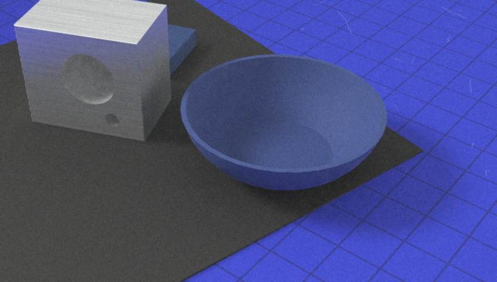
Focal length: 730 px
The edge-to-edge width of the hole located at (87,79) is 0.04 metres.
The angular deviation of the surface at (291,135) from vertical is 90 degrees.
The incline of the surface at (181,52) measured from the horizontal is 90 degrees.
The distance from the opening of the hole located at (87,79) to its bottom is 0.03 metres.
